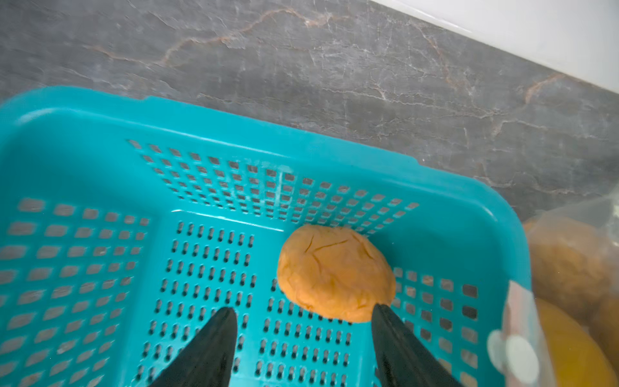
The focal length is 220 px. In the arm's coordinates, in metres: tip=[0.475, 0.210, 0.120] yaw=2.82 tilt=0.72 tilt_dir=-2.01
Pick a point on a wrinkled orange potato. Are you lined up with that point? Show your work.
Wrinkled orange potato: pixel (336, 277)
Where the gripper would land if it went straight down: (296, 292)
Error right in the image ≈ 0.028 m
Error up in the image ≈ 0.009 m
Image right, in the arm's axes = (cos(yaw), sin(yaw)) = (cos(2.82), sin(2.82)) = (-0.949, 0.316)
Image up, in the arm's axes = (-sin(yaw), cos(yaw)) = (-0.316, -0.949)
Move = error right · image right + error up · image up = 0.028 · (-0.949, 0.316) + 0.009 · (-0.316, -0.949) = (-0.029, 0.000) m
New position = tip + move = (0.475, 0.210) + (-0.029, 0.000) = (0.446, 0.210) m
Distance to move = √((-0.029)² + 0.000²) = 0.029 m
Lined up (within 0.02 m)? 0.029 ≥ 0.02, so no
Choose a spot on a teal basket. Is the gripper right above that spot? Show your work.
Teal basket: pixel (157, 196)
Where the gripper would land if it went straight down: (296, 292)
Error right in the image ≈ -0.109 m
Error up in the image ≈ 0.063 m
Image right, in the arm's axes = (cos(yaw), sin(yaw)) = (cos(2.82), sin(2.82)) = (-0.949, 0.316)
Image up, in the arm's axes = (-sin(yaw), cos(yaw)) = (-0.316, -0.949)
Move = error right · image right + error up · image up = -0.109 · (-0.949, 0.316) + 0.063 · (-0.316, -0.949) = (0.084, -0.094) m
New position = tip + move = (0.475, 0.210) + (0.084, -0.094) = (0.559, 0.116) m
Distance to move = √(0.084² + (-0.094)²) = 0.126 m
Lined up (within 0.02 m)? 0.126 ≥ 0.02, so no
